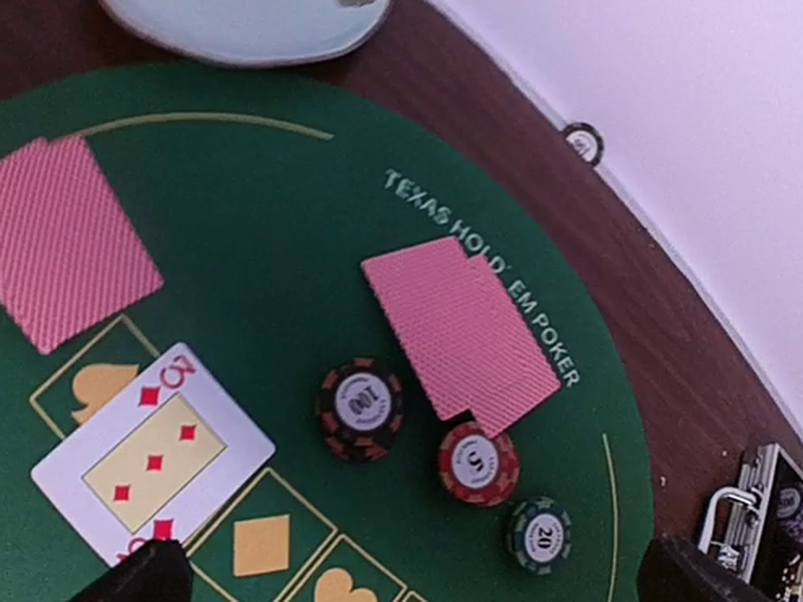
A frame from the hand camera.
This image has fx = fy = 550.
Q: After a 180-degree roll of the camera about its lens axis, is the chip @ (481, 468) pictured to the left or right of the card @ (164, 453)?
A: left
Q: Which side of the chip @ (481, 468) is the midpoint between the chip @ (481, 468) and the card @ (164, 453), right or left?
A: left
